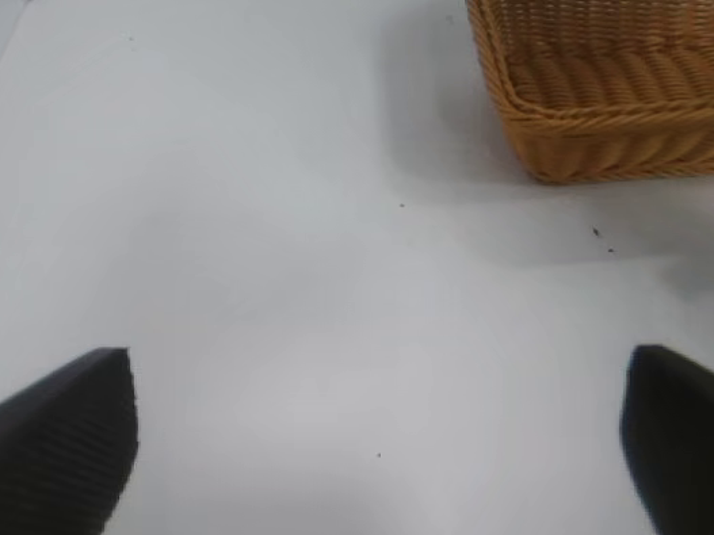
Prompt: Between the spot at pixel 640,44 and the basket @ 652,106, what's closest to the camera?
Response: basket @ 652,106

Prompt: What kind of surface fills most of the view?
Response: A plain, smooth white surface.

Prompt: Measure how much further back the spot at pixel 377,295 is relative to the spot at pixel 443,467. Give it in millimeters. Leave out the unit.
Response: 59

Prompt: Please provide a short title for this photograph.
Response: Brown Woven Basket on White

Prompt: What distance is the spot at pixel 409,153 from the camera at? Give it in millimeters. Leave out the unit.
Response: 464

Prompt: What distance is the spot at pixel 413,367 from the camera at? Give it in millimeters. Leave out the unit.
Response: 368

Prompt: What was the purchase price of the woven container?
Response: The photo cannot show its price.

